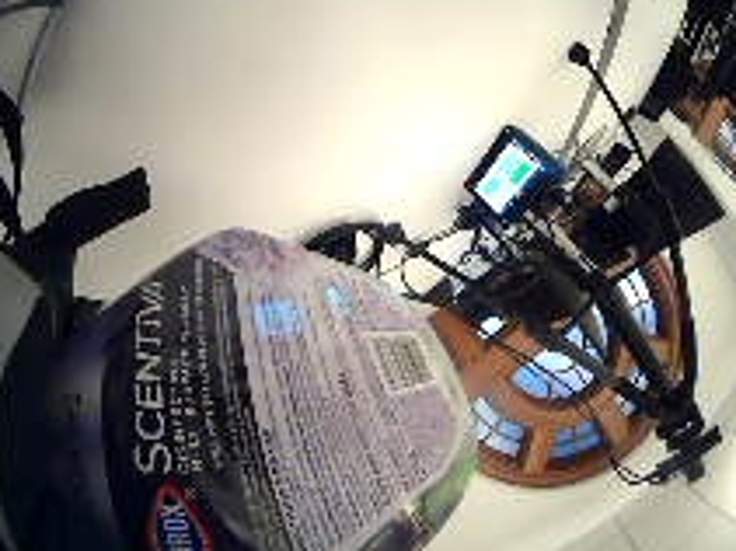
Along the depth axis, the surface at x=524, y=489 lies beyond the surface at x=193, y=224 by one hundred thirty-six centimetres.
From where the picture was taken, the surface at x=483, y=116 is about twenty-eight centimetres away.
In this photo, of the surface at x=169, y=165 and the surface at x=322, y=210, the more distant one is the surface at x=322, y=210.
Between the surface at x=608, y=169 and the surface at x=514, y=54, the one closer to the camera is the surface at x=514, y=54.
